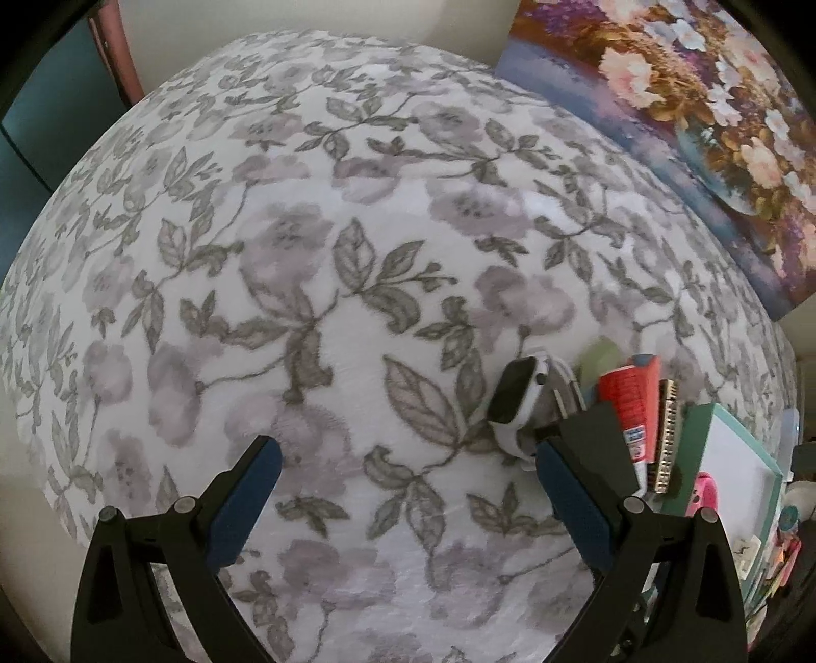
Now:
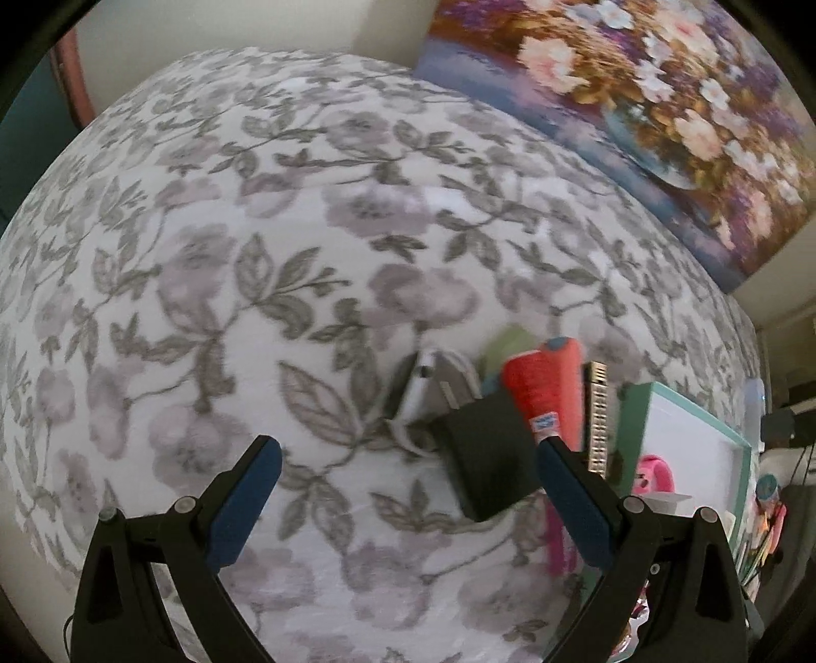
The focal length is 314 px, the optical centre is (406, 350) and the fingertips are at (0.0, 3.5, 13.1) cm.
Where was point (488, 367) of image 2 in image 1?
[583, 378]
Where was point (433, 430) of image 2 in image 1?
[539, 436]
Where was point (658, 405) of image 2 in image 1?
[716, 426]
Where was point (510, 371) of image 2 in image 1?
[608, 384]
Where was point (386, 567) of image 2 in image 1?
[470, 567]
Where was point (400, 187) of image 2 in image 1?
[500, 188]
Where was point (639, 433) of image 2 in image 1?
[699, 451]
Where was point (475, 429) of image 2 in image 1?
[578, 437]
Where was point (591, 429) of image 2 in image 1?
[662, 443]
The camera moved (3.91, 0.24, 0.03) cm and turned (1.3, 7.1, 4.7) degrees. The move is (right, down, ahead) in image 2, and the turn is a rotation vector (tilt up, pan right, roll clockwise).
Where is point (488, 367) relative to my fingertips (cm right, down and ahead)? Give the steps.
Match in image 1: (583, 378)
Lens distortion: too large to triangulate
Depth ≈ 17.8 cm
Right of the camera ≈ 4.8 cm
Down from the camera ≈ 1.0 cm
From the fingertips = (right, down, depth) - fingertips = (4.8, 1.0, 17.8) - (0.0, 3.5, 13.1) = (4.8, -2.5, 4.7) cm
Between the fingers? no
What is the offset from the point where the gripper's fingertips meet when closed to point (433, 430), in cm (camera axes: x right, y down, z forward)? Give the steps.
Match in image 1: (539, 436)
Lens distortion: too large to triangulate
Depth ≈ 14.0 cm
Right of the camera = (x - centre x) · depth / focal length = (433 - 406) · 14.0 / 314 = 1.2 cm
Down from the camera = (y - centre y) · depth / focal length = (430 - 350) · 14.0 / 314 = 3.6 cm
From the fingertips = (right, down, depth) - fingertips = (1.2, 3.6, 14.0) - (0.0, 3.5, 13.1) = (1.2, 0.1, 0.9) cm
Between the fingers? maybe
